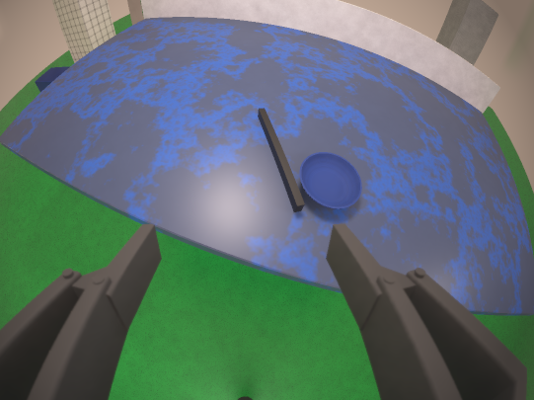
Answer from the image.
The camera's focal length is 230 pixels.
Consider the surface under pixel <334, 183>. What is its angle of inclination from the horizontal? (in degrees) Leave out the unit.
0
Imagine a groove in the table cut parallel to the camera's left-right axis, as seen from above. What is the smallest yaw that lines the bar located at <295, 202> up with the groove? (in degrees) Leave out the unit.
75
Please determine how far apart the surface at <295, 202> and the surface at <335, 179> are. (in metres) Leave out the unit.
0.10
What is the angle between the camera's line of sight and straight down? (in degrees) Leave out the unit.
30
